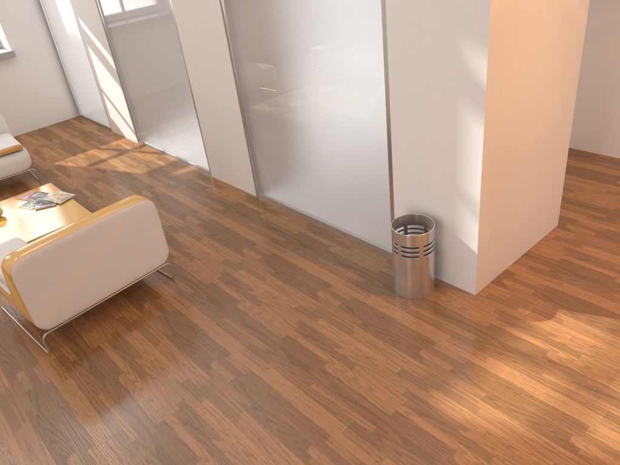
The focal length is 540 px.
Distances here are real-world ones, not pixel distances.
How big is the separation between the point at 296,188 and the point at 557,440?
8.18 feet

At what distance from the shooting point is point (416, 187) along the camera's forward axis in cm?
316

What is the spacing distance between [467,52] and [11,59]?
6.13 meters

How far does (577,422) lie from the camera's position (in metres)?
2.36

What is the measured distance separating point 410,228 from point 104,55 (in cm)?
424

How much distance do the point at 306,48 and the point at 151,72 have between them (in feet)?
7.72

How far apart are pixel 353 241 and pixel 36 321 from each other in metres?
2.06

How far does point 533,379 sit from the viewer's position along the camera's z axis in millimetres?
2590

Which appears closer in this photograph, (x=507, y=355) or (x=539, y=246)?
(x=507, y=355)

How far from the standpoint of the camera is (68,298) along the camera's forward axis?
311 centimetres

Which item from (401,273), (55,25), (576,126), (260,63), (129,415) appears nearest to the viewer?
(129,415)

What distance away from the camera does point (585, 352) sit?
270cm

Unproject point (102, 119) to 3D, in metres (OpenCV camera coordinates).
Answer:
(-2.62, -1.42, 6.76)

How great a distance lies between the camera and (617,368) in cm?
259

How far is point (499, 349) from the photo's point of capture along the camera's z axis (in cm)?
278

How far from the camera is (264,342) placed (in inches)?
120

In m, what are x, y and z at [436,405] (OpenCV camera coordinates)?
(0.59, 0.82, 2.53)

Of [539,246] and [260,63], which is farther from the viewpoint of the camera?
[260,63]

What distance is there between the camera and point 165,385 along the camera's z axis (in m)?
2.84

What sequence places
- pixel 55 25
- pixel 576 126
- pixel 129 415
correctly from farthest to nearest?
pixel 55 25 → pixel 576 126 → pixel 129 415

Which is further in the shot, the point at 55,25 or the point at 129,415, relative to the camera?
the point at 55,25

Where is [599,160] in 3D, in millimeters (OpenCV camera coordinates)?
(2393, -594, 4444)

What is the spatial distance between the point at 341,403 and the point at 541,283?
4.78 ft
